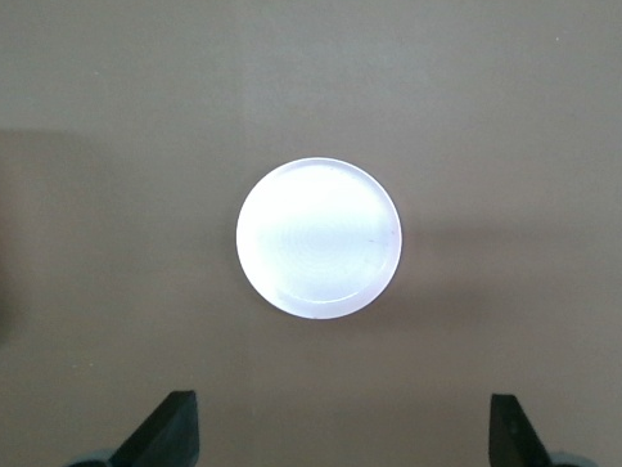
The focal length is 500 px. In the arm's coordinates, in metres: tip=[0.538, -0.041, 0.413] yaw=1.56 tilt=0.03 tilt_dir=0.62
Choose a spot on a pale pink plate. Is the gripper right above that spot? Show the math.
Pale pink plate: at (319, 238)
Spot straight below the gripper: (361, 225)
Error right in the picture ≈ -0.049 m
Error up in the picture ≈ -0.016 m
Picture right, in the arm's axes = (cos(yaw), sin(yaw)) = (cos(1.56), sin(1.56)) = (0.011, 1.000)
Picture up, in the arm's axes = (-sin(yaw), cos(yaw)) = (-1.000, 0.011)
Move = error right · picture right + error up · picture up = -0.049 · (0.011, 1.000) + (-0.016) · (-1.000, 0.011) = (0.015, -0.049) m
Goal = tip + move = (0.538, -0.041) + (0.015, -0.049) = (0.553, -0.090) m
Distance to move = √(0.015² + (-0.049)²) = 0.051 m
Lined up (within 0.02 m)? 0.051 ≥ 0.02, so no
